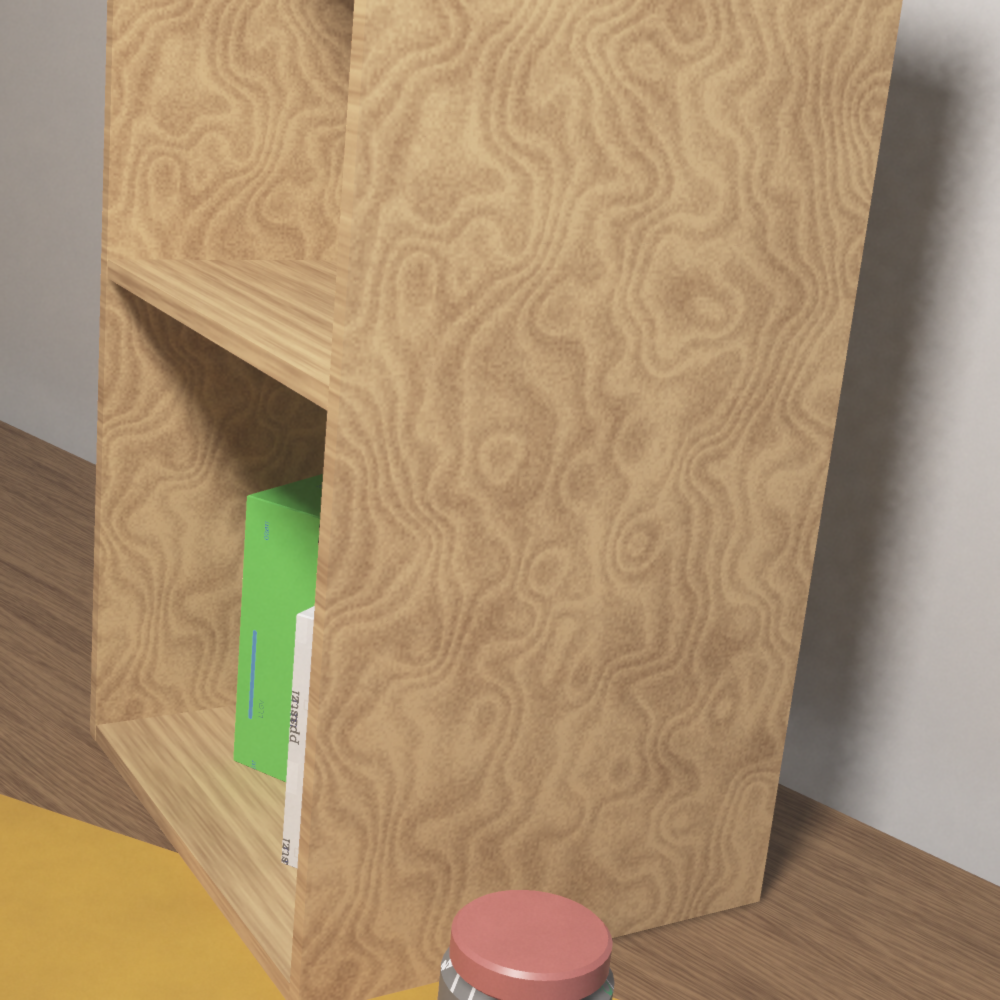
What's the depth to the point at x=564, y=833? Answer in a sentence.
By my estimate, the point at x=564, y=833 is 83.1cm from the camera.

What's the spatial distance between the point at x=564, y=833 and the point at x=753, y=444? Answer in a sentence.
Taking depth into account, the point at x=564, y=833 and the point at x=753, y=444 are 21.8cm apart.

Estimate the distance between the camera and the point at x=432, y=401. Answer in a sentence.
In camera coordinates, the point at x=432, y=401 has a depth of 71.5cm.

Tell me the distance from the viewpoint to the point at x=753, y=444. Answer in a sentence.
Seen from the camera, the point at x=753, y=444 lies at a depth of 81.7cm.

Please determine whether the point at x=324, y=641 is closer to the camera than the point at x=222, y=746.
Yes.

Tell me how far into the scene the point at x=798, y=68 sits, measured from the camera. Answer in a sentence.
The point at x=798, y=68 appears at a camera distance of 76.2cm.

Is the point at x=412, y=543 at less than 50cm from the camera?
No.

